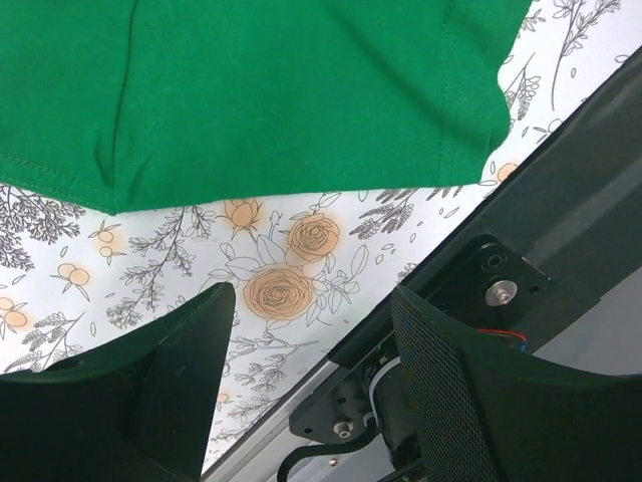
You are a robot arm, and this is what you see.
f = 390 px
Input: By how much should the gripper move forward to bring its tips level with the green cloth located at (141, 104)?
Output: 0.060 m ahead.
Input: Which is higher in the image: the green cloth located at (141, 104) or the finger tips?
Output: In the image, the green cloth located at (141, 104) appears higher than the finger tips.
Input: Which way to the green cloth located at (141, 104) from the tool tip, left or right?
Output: That's left.
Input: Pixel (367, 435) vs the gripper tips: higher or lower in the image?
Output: Pixel (367, 435) is lower in the image.
